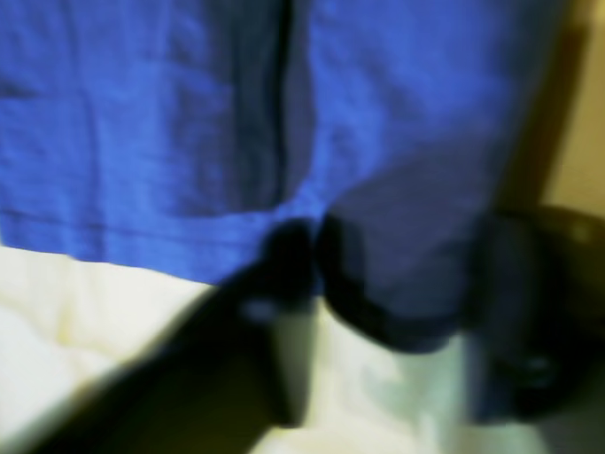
> For the spot at pixel x=566, y=19 and the spot at pixel x=221, y=193, which is farther from the camera?
The farther one is the spot at pixel x=221, y=193.
> Estimate the distance between the camera and the spot at pixel x=570, y=97. Round it.
Around 9 cm.
> distance the spot at pixel x=546, y=27 and the spot at pixel x=51, y=400
Round it.
Straight line: 37 cm.
> The spot at pixel x=51, y=400: how much farther than the spot at pixel x=546, y=27? Round it.
26 cm farther.
> Please report the distance between the lens and the spot at pixel x=508, y=156. Round it.
9 cm from the camera.
> Estimate the distance between the camera and the spot at pixel x=489, y=1. Round it.
Around 9 cm.
